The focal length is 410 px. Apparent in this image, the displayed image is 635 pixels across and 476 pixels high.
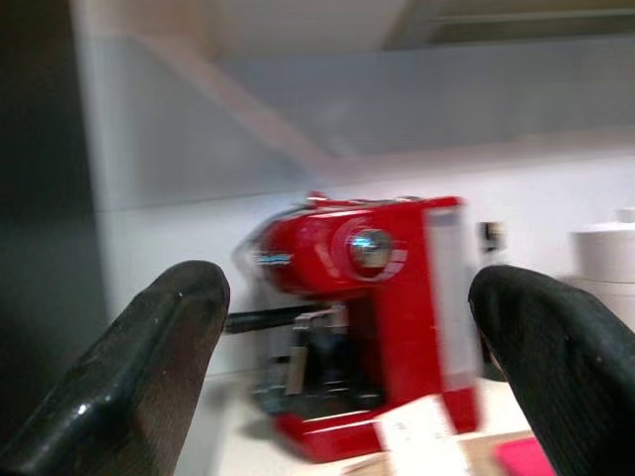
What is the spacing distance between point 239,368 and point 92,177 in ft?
1.163

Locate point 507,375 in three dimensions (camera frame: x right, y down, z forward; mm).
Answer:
(41, 29, 86)

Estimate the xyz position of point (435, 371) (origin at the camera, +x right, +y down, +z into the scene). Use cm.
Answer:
(12.9, 14.6, 44.4)

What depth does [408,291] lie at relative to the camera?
0.445m

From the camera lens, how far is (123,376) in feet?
0.189

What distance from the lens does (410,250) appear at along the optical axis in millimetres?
446

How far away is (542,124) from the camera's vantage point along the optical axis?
2.638ft

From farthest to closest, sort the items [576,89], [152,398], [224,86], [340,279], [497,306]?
[576,89]
[224,86]
[340,279]
[497,306]
[152,398]

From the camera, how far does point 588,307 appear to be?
68 mm

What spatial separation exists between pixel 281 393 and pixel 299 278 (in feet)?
0.454

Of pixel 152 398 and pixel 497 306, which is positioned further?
pixel 497 306

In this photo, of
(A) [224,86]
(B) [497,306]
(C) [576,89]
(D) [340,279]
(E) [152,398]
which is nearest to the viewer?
(E) [152,398]

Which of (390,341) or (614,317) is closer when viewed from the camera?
(614,317)

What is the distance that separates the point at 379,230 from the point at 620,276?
0.333 meters

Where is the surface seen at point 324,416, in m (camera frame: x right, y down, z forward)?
(0.008, 0.195, 0.442)

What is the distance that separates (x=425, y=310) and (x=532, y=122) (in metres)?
0.567

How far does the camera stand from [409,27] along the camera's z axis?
0.683 m

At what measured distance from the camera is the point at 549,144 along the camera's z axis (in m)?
0.803

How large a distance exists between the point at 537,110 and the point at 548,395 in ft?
2.898

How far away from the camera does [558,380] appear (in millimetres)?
68

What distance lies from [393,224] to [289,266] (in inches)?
4.83

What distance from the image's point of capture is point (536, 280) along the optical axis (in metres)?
0.081
